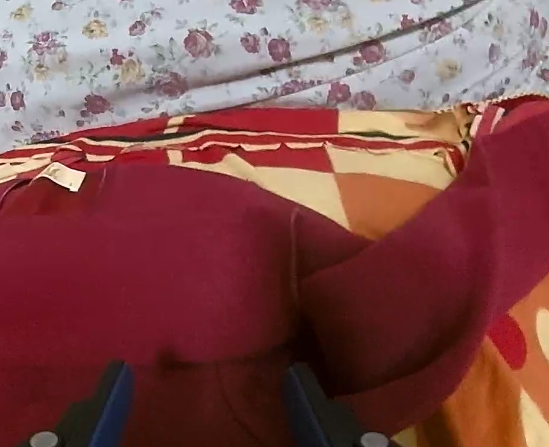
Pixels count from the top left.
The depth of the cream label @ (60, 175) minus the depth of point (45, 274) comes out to 9 cm.
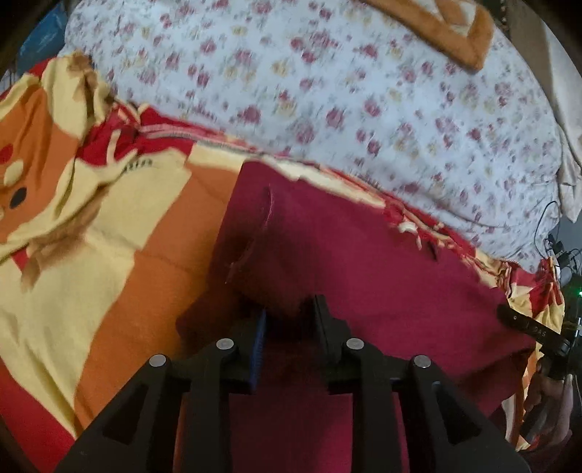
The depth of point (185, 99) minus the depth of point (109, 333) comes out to 15 cm.
